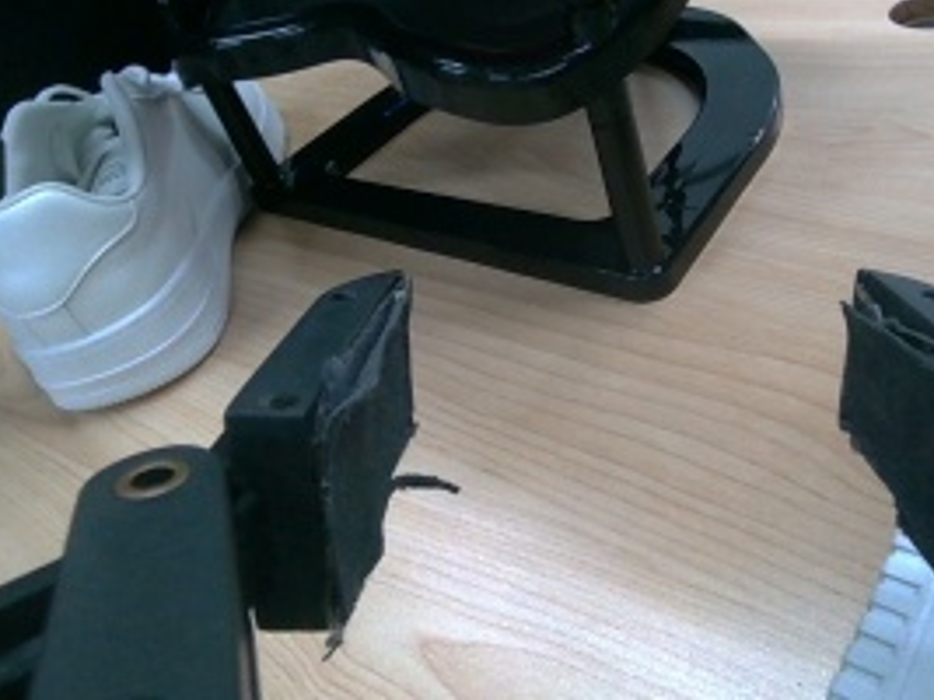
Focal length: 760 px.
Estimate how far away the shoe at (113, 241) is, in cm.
32.4
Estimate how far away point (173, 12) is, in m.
0.366
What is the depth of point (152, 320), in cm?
32.3
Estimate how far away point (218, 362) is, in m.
0.340
